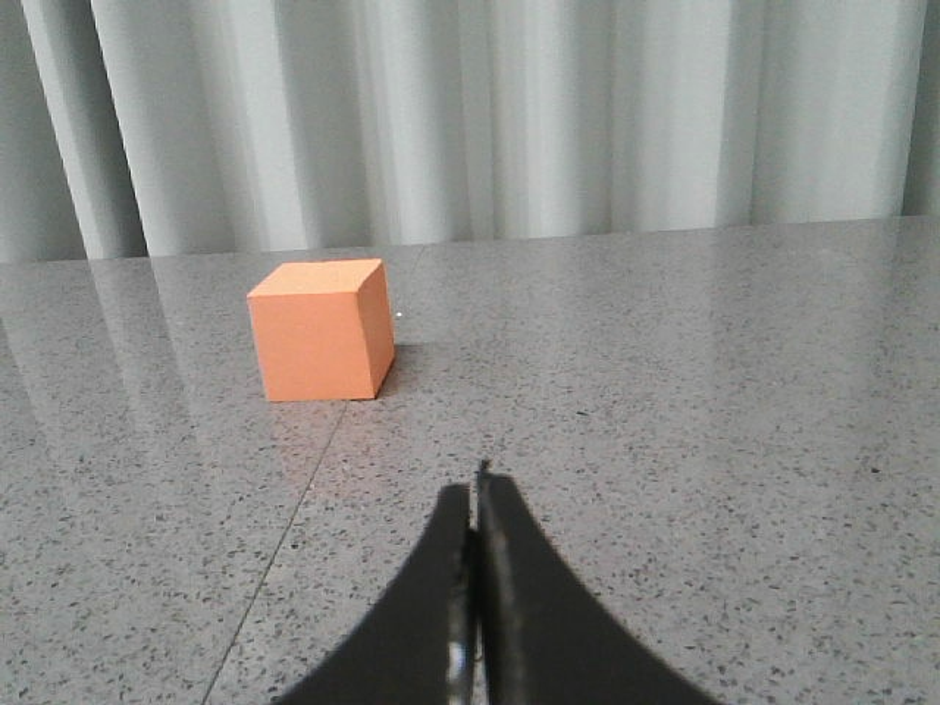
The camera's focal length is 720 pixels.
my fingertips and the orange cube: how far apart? 27.7 cm
